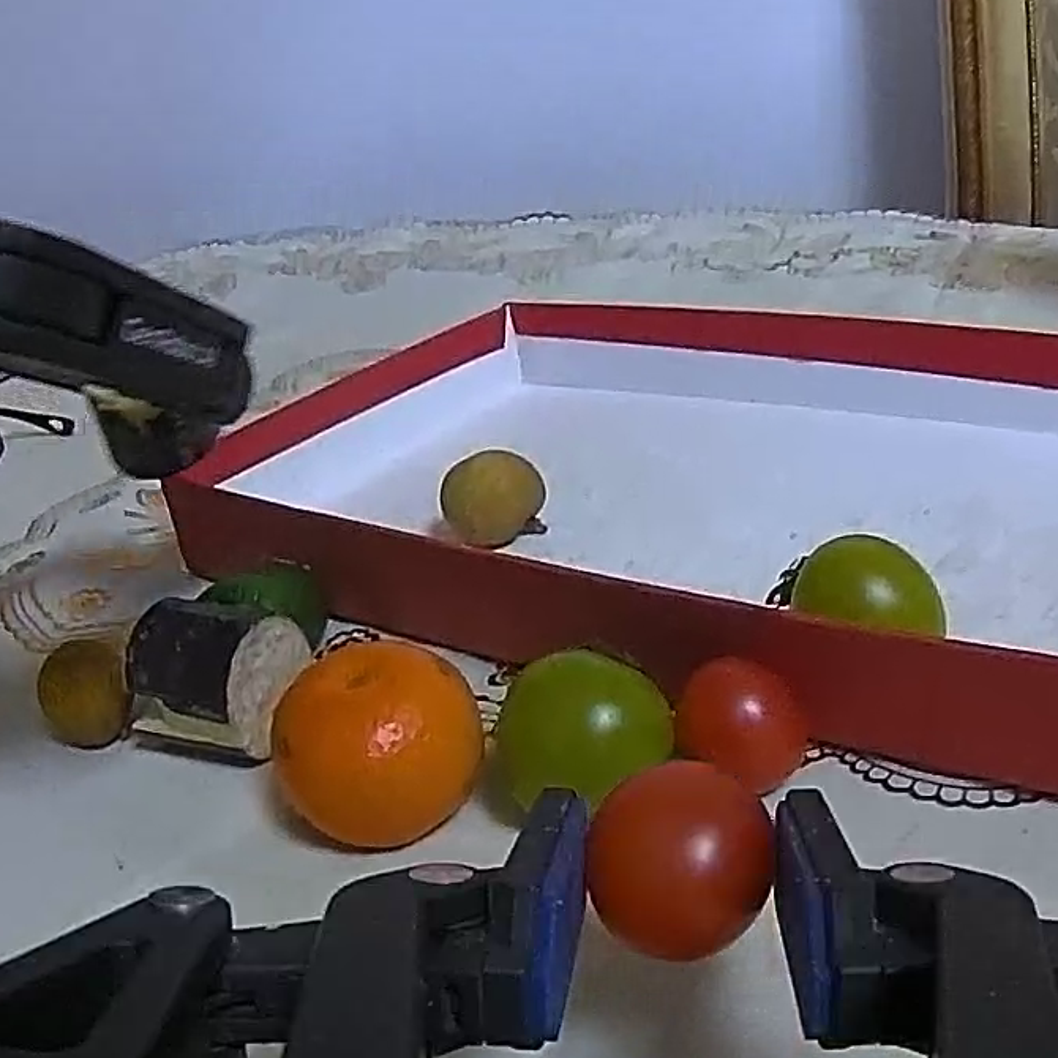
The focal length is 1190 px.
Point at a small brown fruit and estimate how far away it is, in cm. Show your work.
Position in the image: (491, 496)
Endpoints: (438, 498), (547, 498)
Size in pixels = 547 - 438 = 109 px
True size ≈ 3.2 cm
Distance from the camera = focal length · true size / size in pixels = 1190 · 3.2 / 109 = 34.9 cm
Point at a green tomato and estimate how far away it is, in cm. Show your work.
Position in the image: (870, 586)
Endpoints: (793, 567), (942, 595)
Size in pixels = √((942 - 793)² + (595 - 567)²) = 152 px
True size ≈ 3.3 cm
Distance from the camera = focal length · true size / size in pixels = 1190 · 3.3 / 152 = 25.8 cm
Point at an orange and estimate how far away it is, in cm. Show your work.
Position in the image: (378, 744)
Endpoints: (272, 745), (483, 745)
Size in pixels = 483 - 272 = 211 px
True size ≈ 4.3 cm
Distance from the camera = focal length · true size / size in pixels = 1190 · 4.3 / 211 = 24.3 cm
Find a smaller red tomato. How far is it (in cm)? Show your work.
Position in the image: (744, 725)
Endpoints: (683, 690), (805, 756)
Size in pixels = √((805 - 683)² + (756 - 690)²) = 139 px
True size ≈ 2.8 cm
Distance from the camera = focal length · true size / size in pixels = 1190 · 2.8 / 139 = 24.0 cm
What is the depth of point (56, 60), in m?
1.127
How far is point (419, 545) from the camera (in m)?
0.282
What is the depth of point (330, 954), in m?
0.081
